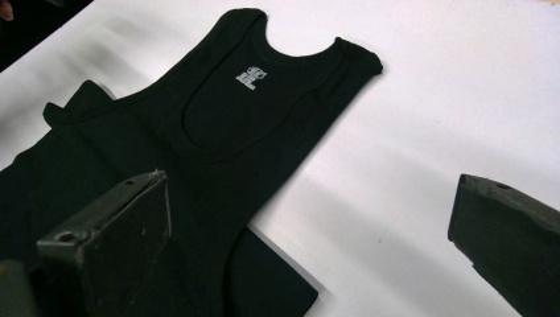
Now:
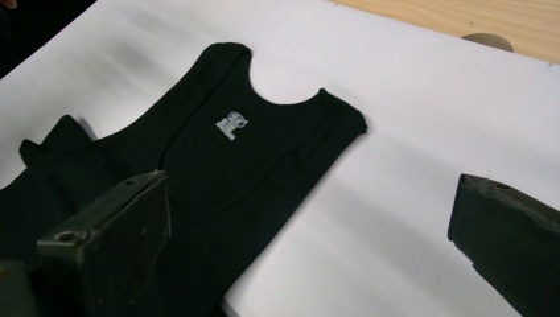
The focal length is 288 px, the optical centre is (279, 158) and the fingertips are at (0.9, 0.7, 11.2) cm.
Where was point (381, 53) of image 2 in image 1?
[392, 6]
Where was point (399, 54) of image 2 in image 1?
[410, 6]
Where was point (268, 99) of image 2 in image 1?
[286, 53]
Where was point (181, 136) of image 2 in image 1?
[202, 90]
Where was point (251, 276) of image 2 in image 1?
[278, 202]
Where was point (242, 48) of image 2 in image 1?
[258, 12]
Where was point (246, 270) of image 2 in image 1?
[271, 196]
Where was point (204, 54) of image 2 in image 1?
[221, 20]
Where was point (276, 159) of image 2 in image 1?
[297, 101]
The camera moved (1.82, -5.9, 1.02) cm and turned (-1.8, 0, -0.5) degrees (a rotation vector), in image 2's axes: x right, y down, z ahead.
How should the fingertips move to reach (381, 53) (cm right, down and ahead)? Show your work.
Same point in image 1: (392, 6)
Lens distortion: small
Corrected for the turn = (392, 6) rotated by (1.8, 0, 0.5) degrees = (395, -5)
Shift in y = -5 - 53 = -58 px
Pixels from centre = -5 - 158 = -163 px
Depth = (focal length * move down - pixels from centre * move ahead) / shift = (288 * (-5.9) - (-163) * 1.02) / (-58) = (-1699.2 - (-166.26)) / (-58) = -1532.94 / (-58) = 26.4 cm
Right of the camera = (x - centre x) * depth / focal length = (381 - 279) * 26.4 / 288 = 9.3 cm
Down from the camera = (y - centre y) * depth / focal length = (53 - 158) * 26.4 / 288 = -9.6 cm
From the fingertips = (right, down, depth) - fingertips = (9.3, -9.6, 26.4) - (0.9, 0.7, 11.2) = (8.4, -10.3, 15.2) cm
Would the fingertips close on that exact spot? no
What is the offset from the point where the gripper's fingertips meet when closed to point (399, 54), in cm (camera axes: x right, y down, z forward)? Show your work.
Same point in image 1: (410, 6)
Lens distortion: small
Corrected for the turn = (410, 6) rotated by (1.8, 0, 0.5) degrees = (414, -5)
Shift in y = -5 - 54 = -59 px
Pixels from centre = -5 - 158 = -163 px
Depth = (focal length * move down - pixels from centre * move ahead) / shift = (288 * (-5.9) - (-163) * 1.02) / (-59) = (-1699.2 - (-166.26)) / (-59) = -1532.94 / (-59) = 26.0 cm
Right of the camera = (x - centre x) * depth / focal length = (399 - 279) * 26.0 / 288 = 10.8 cm
Down from the camera = (y - centre y) * depth / focal length = (54 - 158) * 26.0 / 288 = -9.4 cm
From the fingertips = (right, down, depth) - fingertips = (10.8, -9.4, 26.0) - (0.9, 0.7, 11.2) = (9.9, -10.1, 14.8) cm
Would the fingertips close on that exact spot? no
